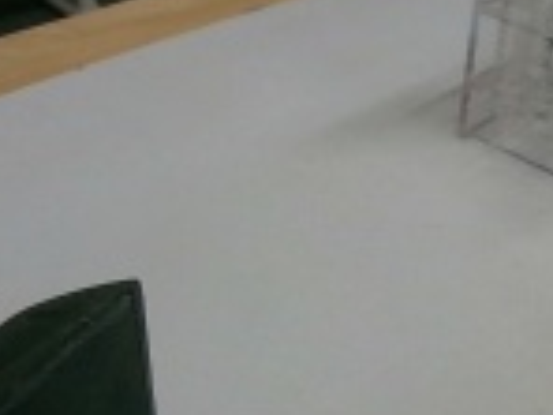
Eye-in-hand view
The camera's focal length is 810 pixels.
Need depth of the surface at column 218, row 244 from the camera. Approximately 346mm
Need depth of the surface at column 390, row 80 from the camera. Approximately 460mm
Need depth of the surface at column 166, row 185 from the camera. Approximately 381mm
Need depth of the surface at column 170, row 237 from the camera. Approximately 350mm
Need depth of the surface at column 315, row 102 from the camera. Approximately 439mm
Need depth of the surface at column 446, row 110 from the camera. Approximately 432mm
